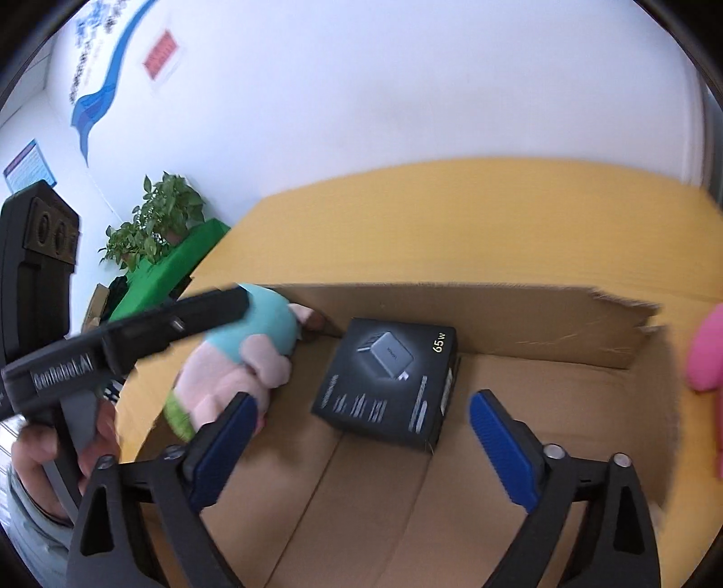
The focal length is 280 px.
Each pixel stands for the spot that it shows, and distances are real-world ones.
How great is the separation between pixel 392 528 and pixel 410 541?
0.02 m

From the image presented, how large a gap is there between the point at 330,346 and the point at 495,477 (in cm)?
21.2

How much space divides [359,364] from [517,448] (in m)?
0.15

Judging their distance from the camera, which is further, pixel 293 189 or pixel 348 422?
pixel 293 189

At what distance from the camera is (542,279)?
0.26m

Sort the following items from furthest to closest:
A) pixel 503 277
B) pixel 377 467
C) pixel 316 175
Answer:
1. pixel 316 175
2. pixel 503 277
3. pixel 377 467

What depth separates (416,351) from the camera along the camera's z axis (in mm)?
208

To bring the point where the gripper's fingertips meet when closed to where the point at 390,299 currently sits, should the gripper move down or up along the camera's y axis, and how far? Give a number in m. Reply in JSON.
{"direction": "up", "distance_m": 0.048}

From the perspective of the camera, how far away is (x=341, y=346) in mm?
237

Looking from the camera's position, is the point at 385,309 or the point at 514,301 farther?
the point at 385,309

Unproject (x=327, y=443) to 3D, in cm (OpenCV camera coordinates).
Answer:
(-3.1, 11.6, 22.9)

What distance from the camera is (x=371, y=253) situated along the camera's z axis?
1.322ft

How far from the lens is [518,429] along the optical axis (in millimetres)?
81

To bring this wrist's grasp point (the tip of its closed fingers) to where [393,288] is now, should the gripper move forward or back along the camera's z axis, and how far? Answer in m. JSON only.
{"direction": "forward", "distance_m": 0.093}

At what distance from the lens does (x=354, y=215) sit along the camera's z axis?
51.0cm

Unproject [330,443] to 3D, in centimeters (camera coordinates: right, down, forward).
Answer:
(-2.8, 11.6, 22.8)

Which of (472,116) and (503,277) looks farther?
(472,116)

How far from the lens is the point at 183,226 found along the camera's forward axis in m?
0.95

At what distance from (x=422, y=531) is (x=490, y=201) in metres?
0.44

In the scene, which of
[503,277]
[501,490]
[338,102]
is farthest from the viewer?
[338,102]

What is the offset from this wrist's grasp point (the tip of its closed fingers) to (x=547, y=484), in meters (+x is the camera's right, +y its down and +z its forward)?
(0.052, 0.012, -0.075)

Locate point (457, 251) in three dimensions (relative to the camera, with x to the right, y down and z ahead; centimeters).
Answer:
(12.4, -8.0, 34.0)

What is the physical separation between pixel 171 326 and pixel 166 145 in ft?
4.03

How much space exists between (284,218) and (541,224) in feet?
1.86

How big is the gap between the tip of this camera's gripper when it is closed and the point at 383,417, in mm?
66

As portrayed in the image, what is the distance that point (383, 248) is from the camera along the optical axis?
1.318 feet

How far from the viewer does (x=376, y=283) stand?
22.8 centimetres
